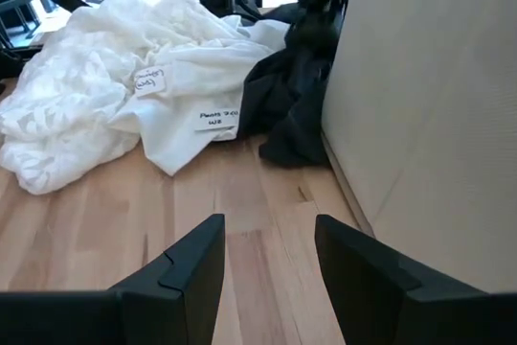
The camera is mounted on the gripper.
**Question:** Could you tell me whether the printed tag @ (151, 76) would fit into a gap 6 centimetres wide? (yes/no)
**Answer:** Yes

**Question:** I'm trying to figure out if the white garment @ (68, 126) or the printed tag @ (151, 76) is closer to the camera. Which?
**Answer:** The white garment

